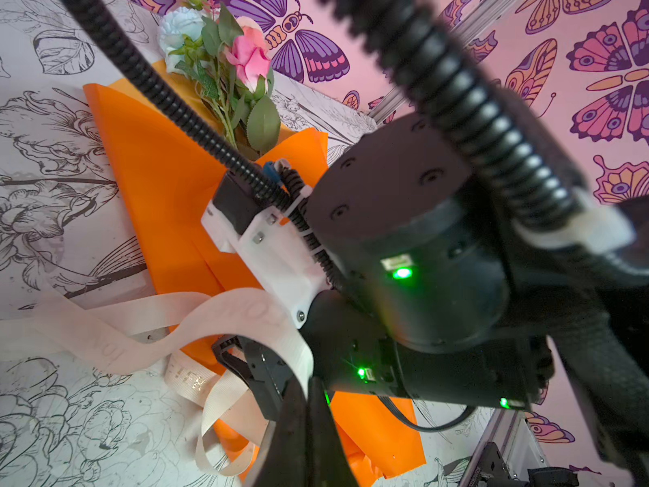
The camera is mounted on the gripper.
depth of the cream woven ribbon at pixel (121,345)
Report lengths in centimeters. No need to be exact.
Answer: 19 centimeters.
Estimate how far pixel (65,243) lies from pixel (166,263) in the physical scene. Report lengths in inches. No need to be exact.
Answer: 3 inches.
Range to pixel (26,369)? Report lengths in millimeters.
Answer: 163 millimeters.
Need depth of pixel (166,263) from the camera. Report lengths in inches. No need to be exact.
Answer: 9 inches.
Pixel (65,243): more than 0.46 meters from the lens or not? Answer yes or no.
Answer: No.
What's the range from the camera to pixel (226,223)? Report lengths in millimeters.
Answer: 157 millimeters.
